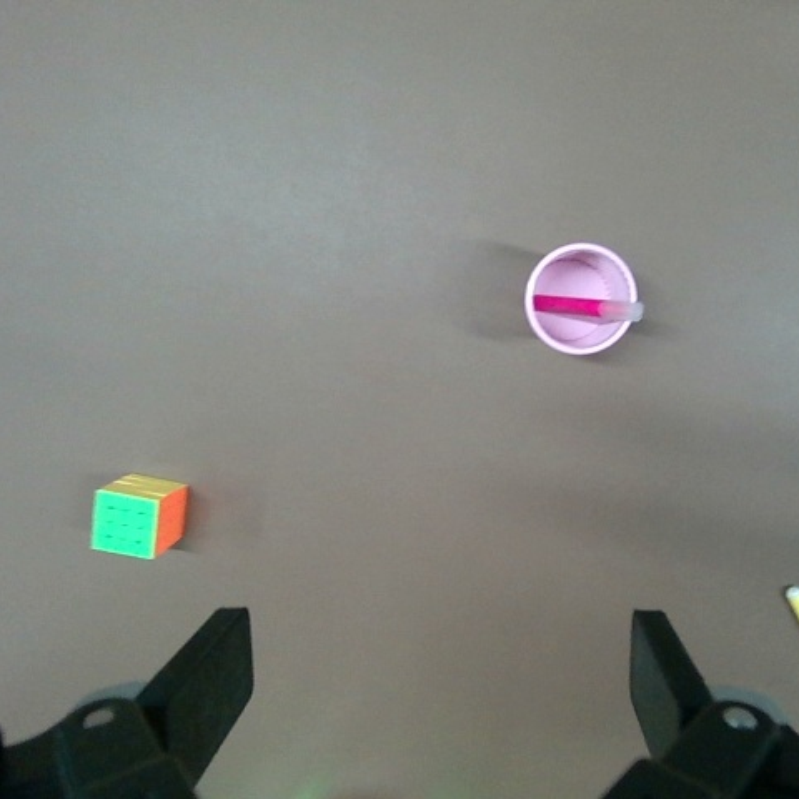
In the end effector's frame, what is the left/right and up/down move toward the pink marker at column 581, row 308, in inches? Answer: 3.7 in to the right, then 4.4 in up
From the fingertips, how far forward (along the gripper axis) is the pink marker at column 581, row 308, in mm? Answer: 404 mm
